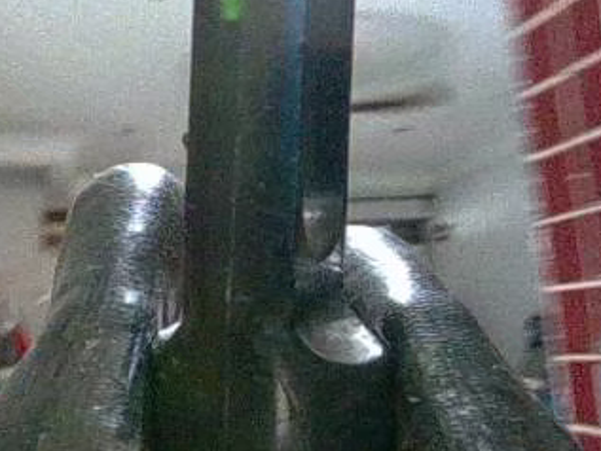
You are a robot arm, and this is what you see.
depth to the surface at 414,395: 64 mm.
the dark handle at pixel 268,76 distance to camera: 64 mm.
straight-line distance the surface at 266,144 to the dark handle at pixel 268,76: 6 mm.
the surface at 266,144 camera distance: 64 mm.
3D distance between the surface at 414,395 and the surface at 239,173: 23 mm.
